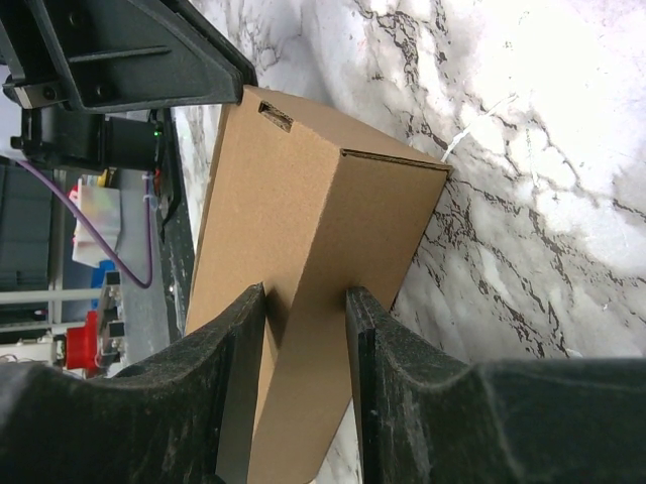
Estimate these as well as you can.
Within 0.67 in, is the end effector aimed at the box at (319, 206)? no
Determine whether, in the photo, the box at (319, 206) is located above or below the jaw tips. above
